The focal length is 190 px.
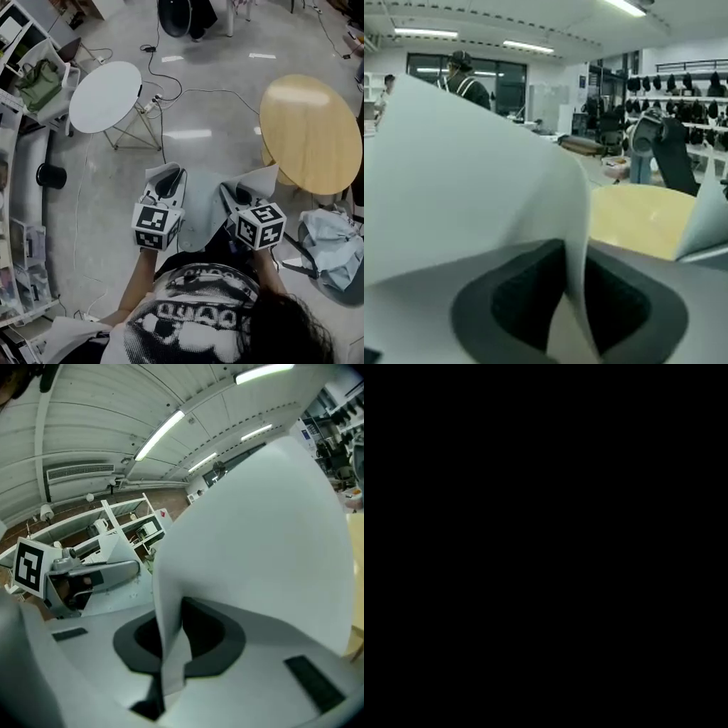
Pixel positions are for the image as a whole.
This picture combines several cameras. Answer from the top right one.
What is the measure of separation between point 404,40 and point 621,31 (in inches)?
201.28

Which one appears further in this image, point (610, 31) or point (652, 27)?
point (610, 31)

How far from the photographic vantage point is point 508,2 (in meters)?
2.327

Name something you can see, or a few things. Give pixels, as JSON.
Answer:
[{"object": "cloth", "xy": [470, 193]}]

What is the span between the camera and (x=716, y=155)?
220.8 cm

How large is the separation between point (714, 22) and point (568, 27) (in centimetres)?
288.4

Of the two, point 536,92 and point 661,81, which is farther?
point 536,92

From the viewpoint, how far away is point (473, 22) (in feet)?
8.971

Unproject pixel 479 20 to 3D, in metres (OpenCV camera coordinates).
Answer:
(-1.322, -2.954, 2.759)

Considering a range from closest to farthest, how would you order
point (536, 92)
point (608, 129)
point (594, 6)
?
point (594, 6) < point (608, 129) < point (536, 92)

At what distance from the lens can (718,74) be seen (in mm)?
1848

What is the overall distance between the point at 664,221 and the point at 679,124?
87.0 cm

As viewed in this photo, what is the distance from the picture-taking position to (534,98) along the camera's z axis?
17.295 ft

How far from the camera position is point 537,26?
3.265m

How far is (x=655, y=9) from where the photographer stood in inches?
81.70

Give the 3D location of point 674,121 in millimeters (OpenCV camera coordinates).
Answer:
(854, -373, 1084)

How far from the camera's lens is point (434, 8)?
2314mm

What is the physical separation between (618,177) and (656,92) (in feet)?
5.551
